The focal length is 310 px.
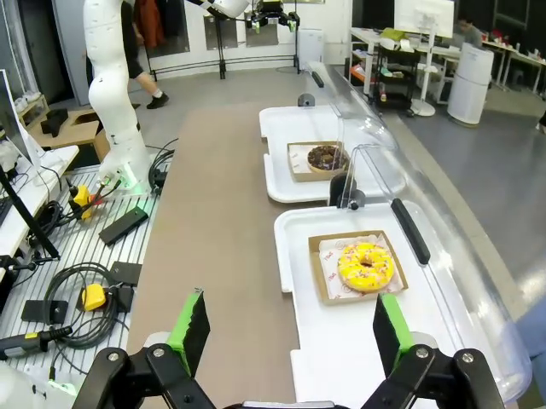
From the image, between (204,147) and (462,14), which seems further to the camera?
(462,14)

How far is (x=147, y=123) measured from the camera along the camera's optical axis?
2.891m

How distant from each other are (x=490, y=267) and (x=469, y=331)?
1.687 m

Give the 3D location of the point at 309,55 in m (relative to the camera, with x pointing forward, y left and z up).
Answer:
(3.673, -0.462, 2.033)

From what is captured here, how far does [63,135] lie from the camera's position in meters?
2.211

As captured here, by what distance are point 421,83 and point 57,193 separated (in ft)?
11.621

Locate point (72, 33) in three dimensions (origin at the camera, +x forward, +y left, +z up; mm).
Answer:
(2931, 2625, 2323)

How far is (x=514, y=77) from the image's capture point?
3923mm

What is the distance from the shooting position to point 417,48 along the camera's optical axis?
2599 mm

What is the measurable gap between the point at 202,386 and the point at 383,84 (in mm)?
3262

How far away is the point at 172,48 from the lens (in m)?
3.703

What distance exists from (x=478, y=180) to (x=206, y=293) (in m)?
2.451

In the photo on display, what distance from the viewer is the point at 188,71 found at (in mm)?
3964

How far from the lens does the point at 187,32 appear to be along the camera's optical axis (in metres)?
3.578

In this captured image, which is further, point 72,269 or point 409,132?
point 409,132

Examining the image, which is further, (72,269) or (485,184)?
(485,184)

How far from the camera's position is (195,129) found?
925mm
